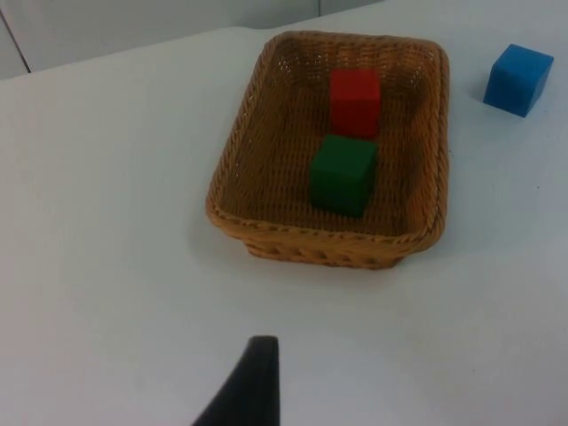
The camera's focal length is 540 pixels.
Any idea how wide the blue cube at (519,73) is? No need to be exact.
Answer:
Approximately 6 cm.
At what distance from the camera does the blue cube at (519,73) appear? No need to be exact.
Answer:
Approximately 57 cm.
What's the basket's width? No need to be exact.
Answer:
Approximately 19 cm.
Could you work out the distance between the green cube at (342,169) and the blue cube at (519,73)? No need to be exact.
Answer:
Approximately 24 cm.
